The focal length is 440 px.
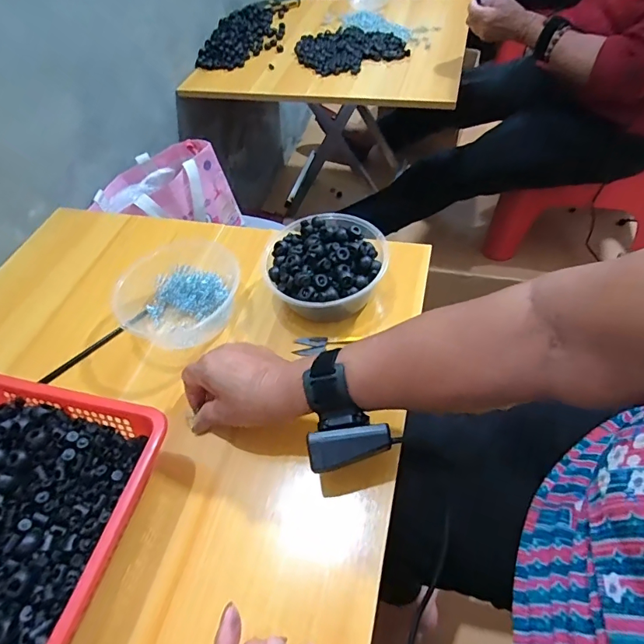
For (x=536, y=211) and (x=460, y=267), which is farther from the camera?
(x=460, y=267)

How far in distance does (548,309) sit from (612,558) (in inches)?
5.62

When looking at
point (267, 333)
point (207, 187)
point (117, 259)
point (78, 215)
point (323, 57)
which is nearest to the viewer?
point (267, 333)

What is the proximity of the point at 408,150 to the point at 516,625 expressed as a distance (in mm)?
1395

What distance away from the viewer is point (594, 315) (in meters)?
0.264

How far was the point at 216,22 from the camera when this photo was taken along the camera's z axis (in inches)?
39.38

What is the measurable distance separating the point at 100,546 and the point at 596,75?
0.973m

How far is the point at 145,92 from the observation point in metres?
0.841

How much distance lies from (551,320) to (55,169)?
0.734m

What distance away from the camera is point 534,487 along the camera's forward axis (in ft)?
1.229

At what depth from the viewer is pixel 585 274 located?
0.275m

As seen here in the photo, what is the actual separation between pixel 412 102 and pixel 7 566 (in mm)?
865

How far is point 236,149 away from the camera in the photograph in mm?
1240

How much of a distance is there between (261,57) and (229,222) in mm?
424

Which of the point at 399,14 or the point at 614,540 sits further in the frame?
the point at 399,14

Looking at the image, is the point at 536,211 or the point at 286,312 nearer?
the point at 286,312

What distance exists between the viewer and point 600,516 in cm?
25.4

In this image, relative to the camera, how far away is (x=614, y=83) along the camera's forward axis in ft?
2.449

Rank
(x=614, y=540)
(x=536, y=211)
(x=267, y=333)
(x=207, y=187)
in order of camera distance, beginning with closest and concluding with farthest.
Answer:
(x=614, y=540) < (x=267, y=333) < (x=207, y=187) < (x=536, y=211)

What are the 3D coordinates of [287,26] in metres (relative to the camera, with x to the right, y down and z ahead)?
(-0.086, -0.736, 1.048)

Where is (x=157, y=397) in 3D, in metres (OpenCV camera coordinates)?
(-0.177, 0.079, 0.479)

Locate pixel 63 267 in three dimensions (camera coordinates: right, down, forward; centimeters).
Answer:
(-36.0, -7.8, 60.9)

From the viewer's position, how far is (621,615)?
0.230m
